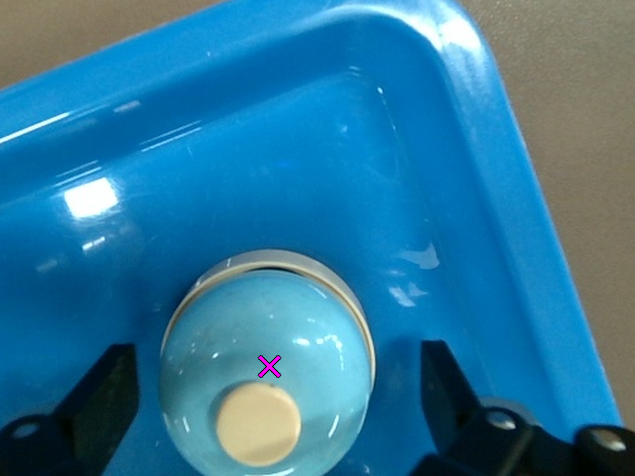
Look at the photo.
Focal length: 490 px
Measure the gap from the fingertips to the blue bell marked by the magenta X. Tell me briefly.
About 45 millimeters from the blue bell marked by the magenta X.
